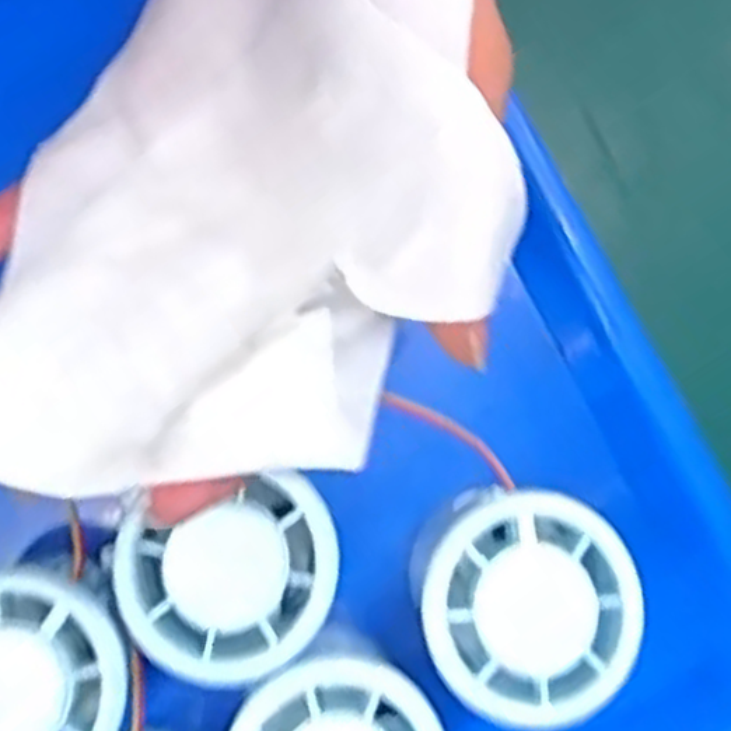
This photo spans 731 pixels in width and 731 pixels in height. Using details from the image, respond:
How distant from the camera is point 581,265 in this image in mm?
322

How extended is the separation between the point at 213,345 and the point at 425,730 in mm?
116

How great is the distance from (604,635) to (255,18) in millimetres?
186

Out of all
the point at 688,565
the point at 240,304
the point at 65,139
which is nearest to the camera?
the point at 240,304

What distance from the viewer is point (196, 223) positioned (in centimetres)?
25.4

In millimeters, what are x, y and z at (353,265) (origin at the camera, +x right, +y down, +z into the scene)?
(-3, -22, 221)

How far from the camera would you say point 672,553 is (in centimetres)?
32.7

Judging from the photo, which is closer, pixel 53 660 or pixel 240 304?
pixel 240 304

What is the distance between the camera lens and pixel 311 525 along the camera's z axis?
0.280m

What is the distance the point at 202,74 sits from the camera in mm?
261

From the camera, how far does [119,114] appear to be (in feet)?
0.880

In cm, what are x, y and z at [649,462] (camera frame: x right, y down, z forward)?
(8.7, 2.8, 32.8)

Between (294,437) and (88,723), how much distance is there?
0.350ft

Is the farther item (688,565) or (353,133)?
(688,565)

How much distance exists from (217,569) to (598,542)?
101mm

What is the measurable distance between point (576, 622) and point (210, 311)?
0.415ft

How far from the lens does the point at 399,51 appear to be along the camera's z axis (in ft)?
0.703

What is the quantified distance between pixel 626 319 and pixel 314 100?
135 millimetres

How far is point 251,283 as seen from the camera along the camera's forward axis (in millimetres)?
244

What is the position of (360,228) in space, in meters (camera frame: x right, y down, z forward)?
(-0.001, -0.030, 0.223)

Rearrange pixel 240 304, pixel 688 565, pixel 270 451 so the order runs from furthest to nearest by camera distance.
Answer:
pixel 688 565, pixel 240 304, pixel 270 451

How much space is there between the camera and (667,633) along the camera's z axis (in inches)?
12.91
